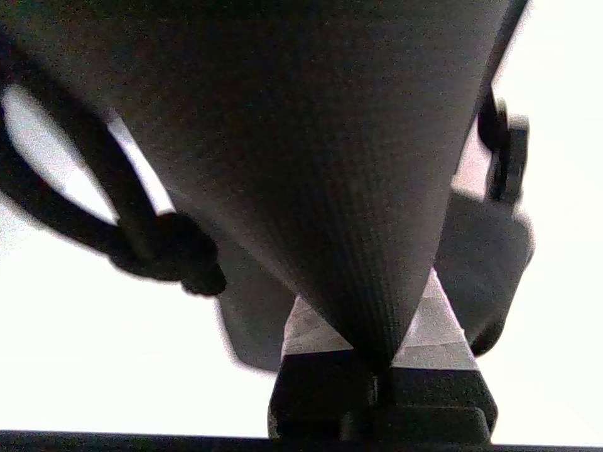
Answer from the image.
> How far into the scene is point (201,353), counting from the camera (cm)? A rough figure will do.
approx. 22 centimetres
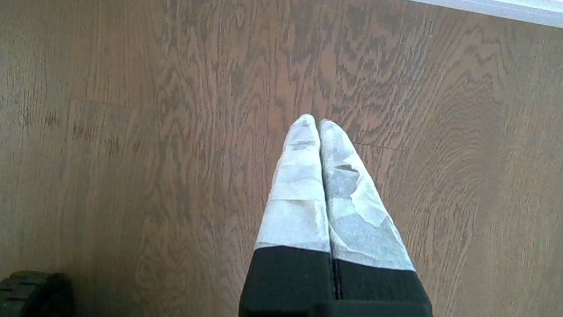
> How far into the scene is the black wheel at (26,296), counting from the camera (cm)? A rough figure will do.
approx. 45 centimetres
